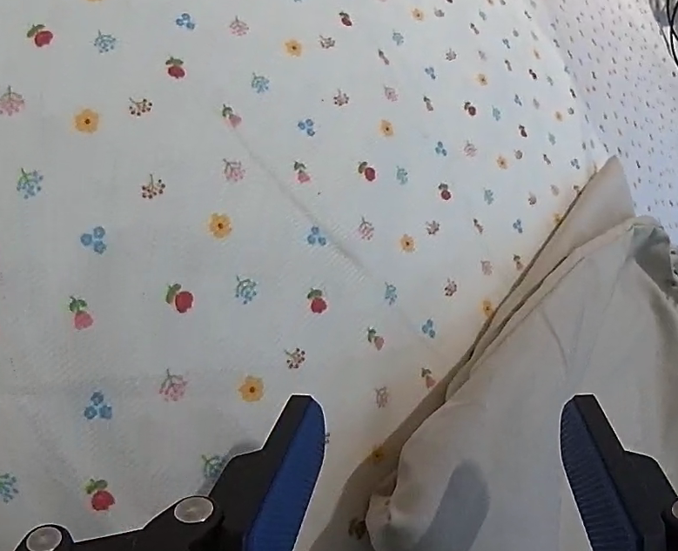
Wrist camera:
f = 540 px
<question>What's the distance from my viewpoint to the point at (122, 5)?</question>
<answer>The point at (122, 5) sits about 14.0 centimeters away.</answer>
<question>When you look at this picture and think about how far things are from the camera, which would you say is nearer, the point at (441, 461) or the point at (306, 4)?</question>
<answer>The point at (441, 461) is closer to the camera.</answer>
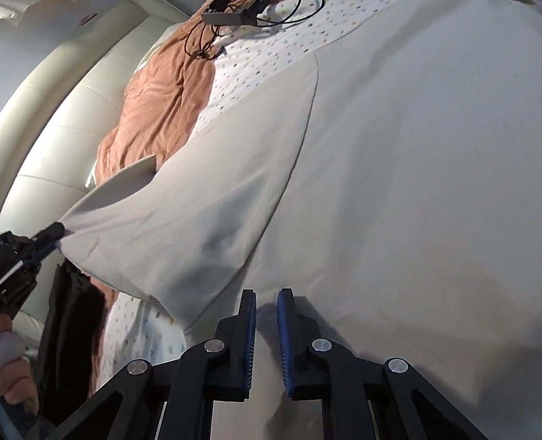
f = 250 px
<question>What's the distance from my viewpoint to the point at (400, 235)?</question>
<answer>The point at (400, 235) sits about 9.5 centimeters away.</answer>
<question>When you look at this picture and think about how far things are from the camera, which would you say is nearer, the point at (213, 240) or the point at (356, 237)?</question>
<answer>The point at (356, 237) is closer to the camera.</answer>
